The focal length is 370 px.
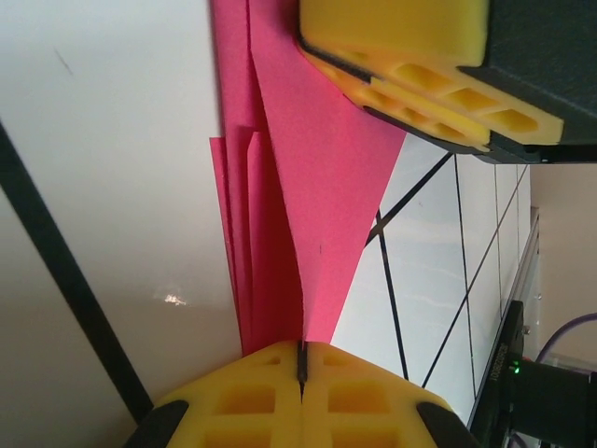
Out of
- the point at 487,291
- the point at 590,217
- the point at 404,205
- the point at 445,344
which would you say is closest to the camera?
the point at 404,205

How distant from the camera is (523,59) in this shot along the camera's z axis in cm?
6.1

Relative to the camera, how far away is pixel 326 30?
3.00 inches

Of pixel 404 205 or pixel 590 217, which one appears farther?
pixel 590 217

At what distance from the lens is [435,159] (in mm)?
187

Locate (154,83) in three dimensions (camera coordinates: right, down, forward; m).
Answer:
(-0.026, -0.027, 0.068)

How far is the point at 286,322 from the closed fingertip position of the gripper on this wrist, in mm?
10

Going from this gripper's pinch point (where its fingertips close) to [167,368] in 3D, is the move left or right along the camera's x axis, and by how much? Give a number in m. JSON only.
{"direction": "left", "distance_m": 0.027}

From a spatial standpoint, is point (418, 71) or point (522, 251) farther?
point (522, 251)

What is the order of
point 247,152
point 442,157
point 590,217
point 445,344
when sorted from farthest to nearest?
point 590,217 > point 445,344 > point 442,157 > point 247,152

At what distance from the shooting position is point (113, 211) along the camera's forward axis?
2.51 inches

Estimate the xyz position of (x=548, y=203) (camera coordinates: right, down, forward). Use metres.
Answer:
(0.355, -0.031, 0.515)

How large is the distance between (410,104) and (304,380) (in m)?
0.070

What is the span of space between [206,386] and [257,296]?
26mm

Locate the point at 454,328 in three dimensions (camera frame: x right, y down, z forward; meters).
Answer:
(0.099, 0.064, 0.230)

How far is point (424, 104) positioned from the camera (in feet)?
0.297

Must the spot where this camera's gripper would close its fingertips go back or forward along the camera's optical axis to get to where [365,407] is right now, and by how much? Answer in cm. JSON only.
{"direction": "back", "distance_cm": 2.1}

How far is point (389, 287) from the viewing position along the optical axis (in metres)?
0.152

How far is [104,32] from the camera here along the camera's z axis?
6.1cm

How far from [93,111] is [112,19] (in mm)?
16

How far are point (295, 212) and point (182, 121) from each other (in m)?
0.036

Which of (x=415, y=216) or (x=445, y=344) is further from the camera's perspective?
(x=445, y=344)

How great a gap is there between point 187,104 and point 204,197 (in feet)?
0.063

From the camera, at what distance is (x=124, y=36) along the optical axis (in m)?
0.063

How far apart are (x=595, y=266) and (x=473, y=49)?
620 millimetres

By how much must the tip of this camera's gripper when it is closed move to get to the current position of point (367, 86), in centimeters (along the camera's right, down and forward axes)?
(1.7, -7.0, 0.1)

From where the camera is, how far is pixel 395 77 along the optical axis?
0.257 feet
